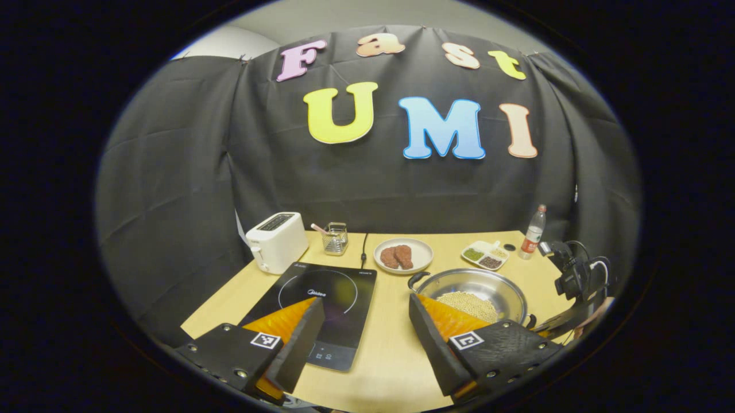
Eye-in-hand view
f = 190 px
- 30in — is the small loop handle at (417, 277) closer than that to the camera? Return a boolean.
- True
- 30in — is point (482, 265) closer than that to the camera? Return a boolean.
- True
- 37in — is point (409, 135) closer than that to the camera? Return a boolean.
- True
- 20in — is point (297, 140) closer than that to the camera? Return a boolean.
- False
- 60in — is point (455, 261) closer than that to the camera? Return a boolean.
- True
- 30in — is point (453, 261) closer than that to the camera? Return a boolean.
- True
